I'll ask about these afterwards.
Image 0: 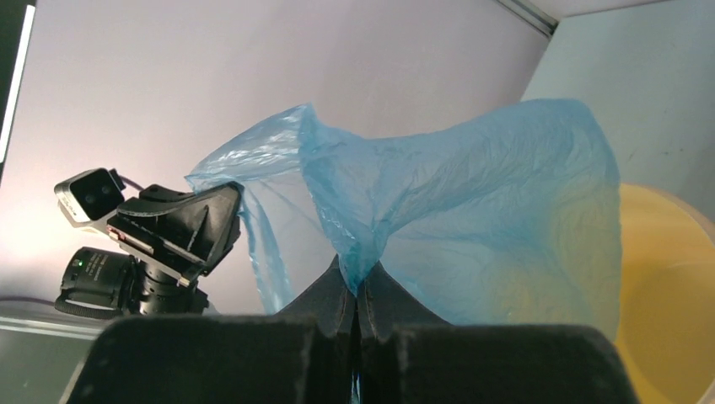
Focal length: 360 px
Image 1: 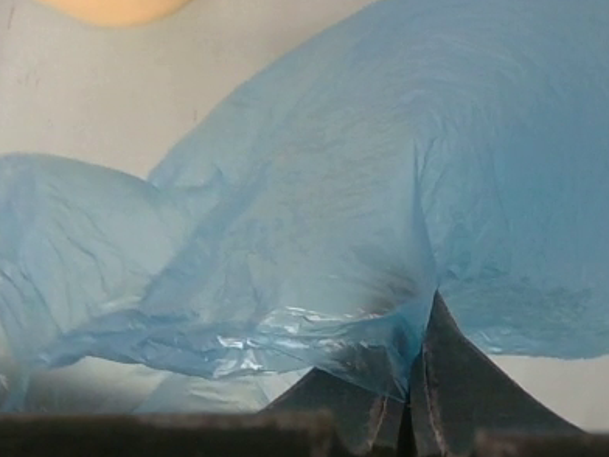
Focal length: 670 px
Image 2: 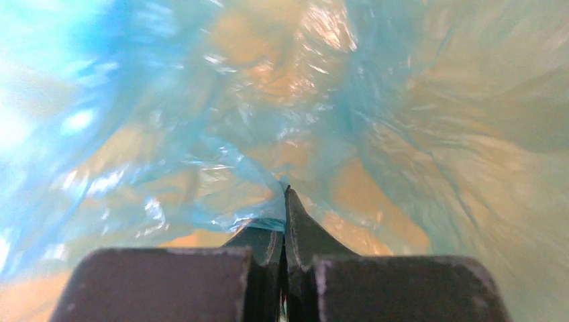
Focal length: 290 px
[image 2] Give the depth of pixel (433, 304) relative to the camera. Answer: approx. 2.9 cm
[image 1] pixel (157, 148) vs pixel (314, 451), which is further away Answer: pixel (157, 148)
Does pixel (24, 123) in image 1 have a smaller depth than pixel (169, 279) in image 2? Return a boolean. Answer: false
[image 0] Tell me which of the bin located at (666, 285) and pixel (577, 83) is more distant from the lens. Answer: pixel (577, 83)
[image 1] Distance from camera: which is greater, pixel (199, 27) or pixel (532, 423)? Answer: pixel (199, 27)
